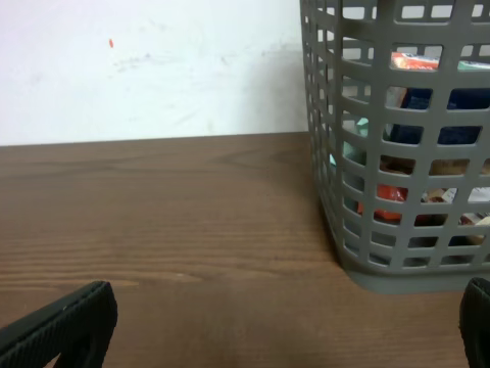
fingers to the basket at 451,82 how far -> 15.3 centimetres in a straight line.
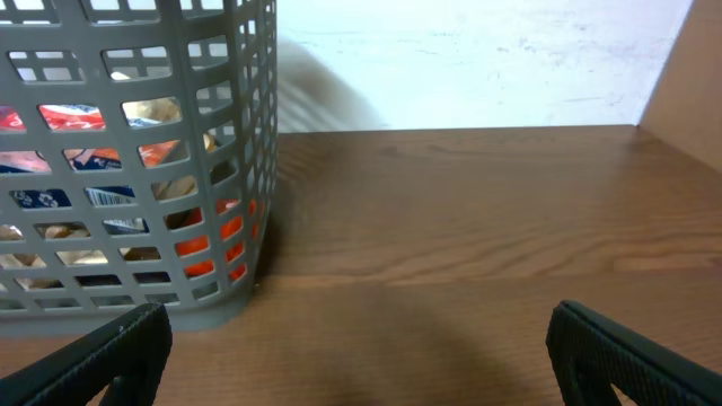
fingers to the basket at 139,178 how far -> 15.4 centimetres in a straight line.
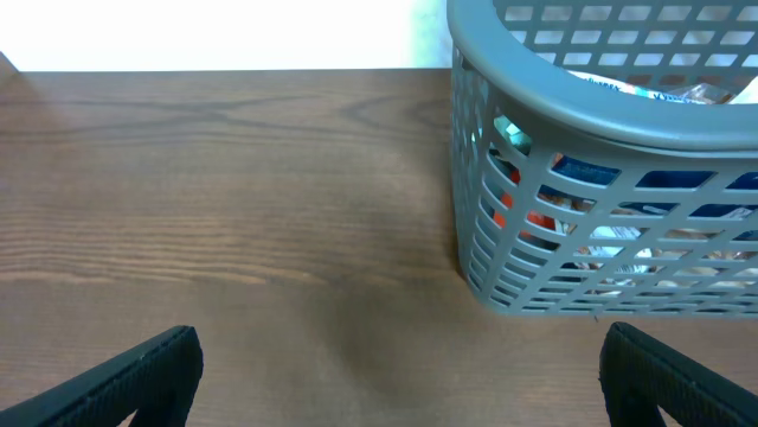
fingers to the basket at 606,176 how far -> 13.0 centimetres in a straight line.
